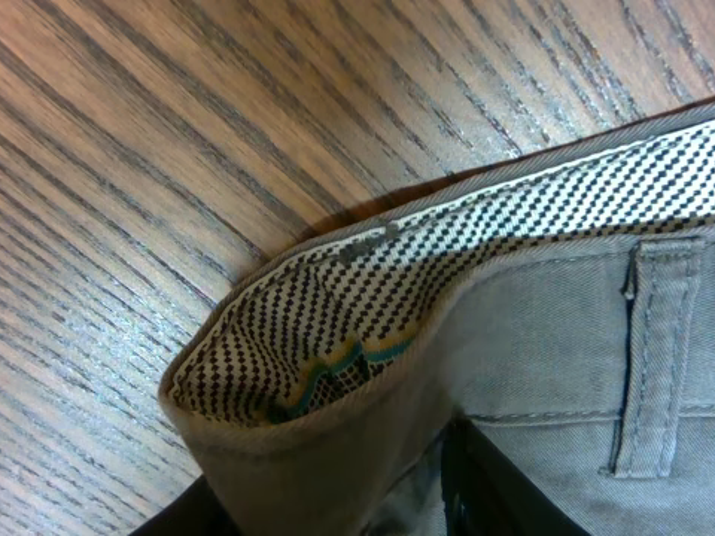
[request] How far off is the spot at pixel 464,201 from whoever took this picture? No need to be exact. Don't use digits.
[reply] Eight centimetres.
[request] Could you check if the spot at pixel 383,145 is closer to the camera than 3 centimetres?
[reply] No.
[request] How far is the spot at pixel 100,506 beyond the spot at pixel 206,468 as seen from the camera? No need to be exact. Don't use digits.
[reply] Four centimetres.
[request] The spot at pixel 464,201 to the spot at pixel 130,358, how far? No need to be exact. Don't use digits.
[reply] Seven centimetres.
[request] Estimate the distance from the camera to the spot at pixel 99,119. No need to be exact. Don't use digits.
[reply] Eight centimetres.
